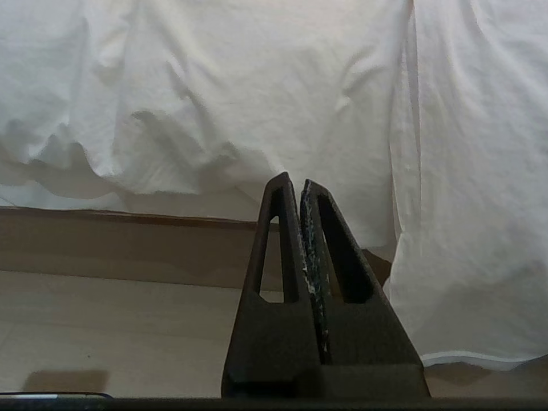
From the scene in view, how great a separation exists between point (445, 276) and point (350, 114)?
198 mm

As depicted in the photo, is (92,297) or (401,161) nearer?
(401,161)

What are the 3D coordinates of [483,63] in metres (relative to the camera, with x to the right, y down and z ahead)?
(0.196, -0.133, 0.347)

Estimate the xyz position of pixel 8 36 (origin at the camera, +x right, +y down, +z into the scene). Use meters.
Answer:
(-0.317, -0.201, 0.439)

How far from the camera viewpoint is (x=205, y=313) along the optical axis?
2.680 feet

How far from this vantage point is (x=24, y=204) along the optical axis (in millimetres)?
591

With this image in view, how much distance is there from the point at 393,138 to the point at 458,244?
0.126 metres

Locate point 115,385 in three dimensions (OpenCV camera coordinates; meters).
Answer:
(-0.305, 0.345, 0.703)

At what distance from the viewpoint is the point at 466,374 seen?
2.323 ft

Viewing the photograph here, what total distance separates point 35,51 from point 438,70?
1.490ft

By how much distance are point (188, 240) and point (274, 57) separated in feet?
1.479

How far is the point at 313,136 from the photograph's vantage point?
0.402 meters

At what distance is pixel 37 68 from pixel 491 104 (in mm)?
501

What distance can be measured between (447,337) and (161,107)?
0.440m

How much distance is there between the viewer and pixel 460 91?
348 millimetres

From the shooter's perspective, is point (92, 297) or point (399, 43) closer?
point (399, 43)

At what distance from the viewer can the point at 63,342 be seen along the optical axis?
76.7 cm

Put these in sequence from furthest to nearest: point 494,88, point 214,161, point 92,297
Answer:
point 92,297 → point 214,161 → point 494,88

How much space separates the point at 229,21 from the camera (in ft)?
1.367

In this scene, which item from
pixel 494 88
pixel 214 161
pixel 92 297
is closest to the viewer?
pixel 494 88

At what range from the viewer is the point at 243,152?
15.92 inches

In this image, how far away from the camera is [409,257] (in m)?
0.399

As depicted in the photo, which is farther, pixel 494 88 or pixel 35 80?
pixel 35 80
